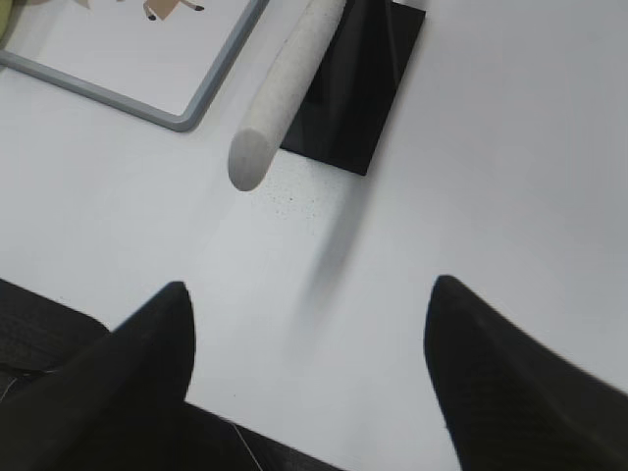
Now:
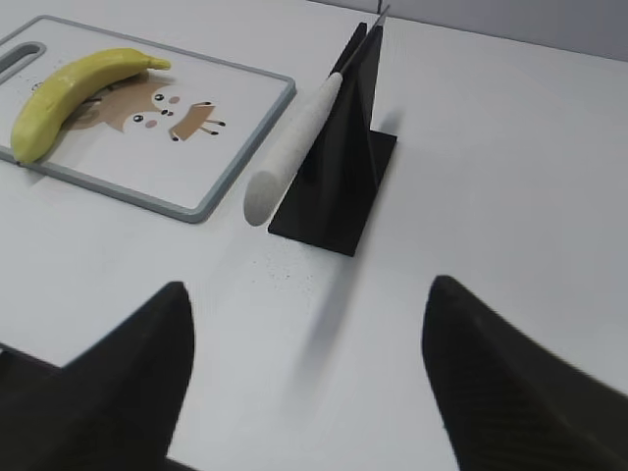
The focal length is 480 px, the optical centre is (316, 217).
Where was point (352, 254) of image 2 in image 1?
[364, 173]
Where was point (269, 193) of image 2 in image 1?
[258, 159]
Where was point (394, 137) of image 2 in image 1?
[423, 12]
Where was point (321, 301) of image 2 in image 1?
[328, 229]
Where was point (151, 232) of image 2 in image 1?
[134, 143]
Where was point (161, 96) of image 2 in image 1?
out of view
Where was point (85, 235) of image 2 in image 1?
[61, 147]
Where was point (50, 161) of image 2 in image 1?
[7, 50]
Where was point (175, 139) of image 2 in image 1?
[152, 18]
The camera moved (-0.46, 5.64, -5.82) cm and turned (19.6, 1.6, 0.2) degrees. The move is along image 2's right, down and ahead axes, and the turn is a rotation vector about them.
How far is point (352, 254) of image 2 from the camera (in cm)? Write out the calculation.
In image 1: (364, 173)
Lens distortion: small
Corrected for the turn = (364, 173) rotated by (-19.6, -1.6, -0.2) degrees = (352, 340)
Shift in y = 340 - 254 = 86 px
Pixels from centre = 340 - 217 = 123 px
Depth = (focal length * move down - pixels from centre * move ahead) / shift = (480 * 5.64 - 123 * (-5.82)) / 86 = (2707.2 - (-715.86)) / 86 = 3423.06 / 86 = 39.8 cm
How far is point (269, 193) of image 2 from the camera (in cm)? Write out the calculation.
In image 1: (258, 159)
Lens distortion: small
Corrected for the turn = (258, 159) rotated by (-19.6, -1.6, -0.2) degrees = (243, 326)
Shift in y = 326 - 193 = 133 px
Pixels from centre = 326 - 217 = 109 px
Depth = (focal length * move down - pixels from centre * move ahead) / shift = (480 * 5.64 - 109 * (-5.82)) / 133 = (2707.2 - (-634.38)) / 133 = 3341.58 / 133 = 25.1 cm
